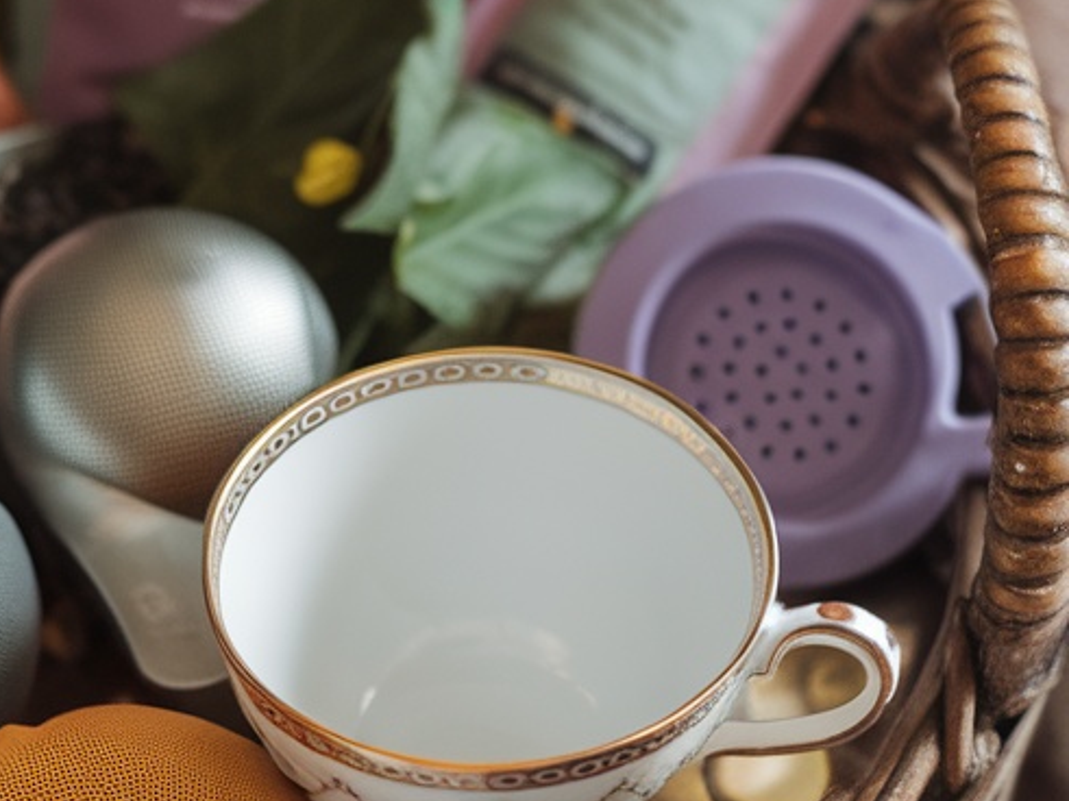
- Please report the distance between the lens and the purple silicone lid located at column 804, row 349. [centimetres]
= 62.2
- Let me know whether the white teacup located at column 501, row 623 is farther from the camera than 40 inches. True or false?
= false
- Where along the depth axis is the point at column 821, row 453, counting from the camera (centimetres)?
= 61.6
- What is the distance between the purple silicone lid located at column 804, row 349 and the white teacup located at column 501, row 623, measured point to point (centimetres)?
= 7.8
